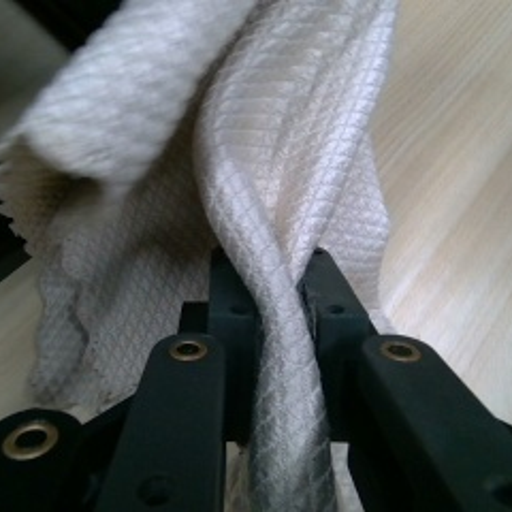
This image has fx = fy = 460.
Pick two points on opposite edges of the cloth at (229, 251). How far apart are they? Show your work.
True size ≈ 9.8 cm
Endpoints: (25, 242), (381, 258)
Size in pixels = √((381 - 25)² + (258 - 242)²) = 356 px
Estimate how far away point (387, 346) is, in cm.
7.3
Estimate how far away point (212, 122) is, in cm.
9.6
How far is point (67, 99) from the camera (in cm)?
8.0
